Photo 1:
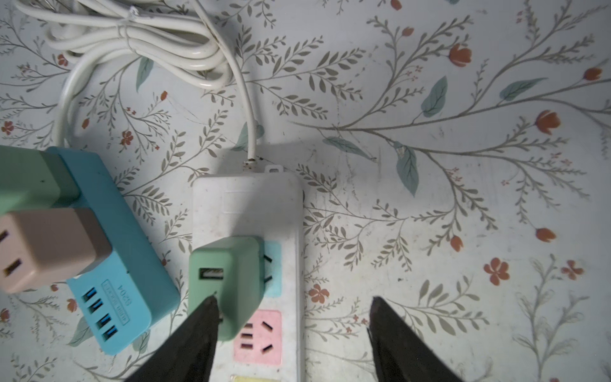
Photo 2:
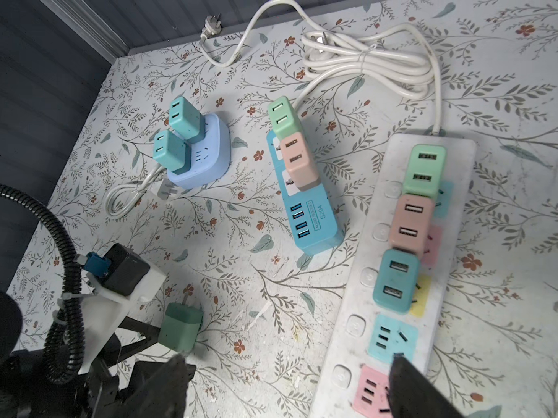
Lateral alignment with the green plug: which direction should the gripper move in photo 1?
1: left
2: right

1

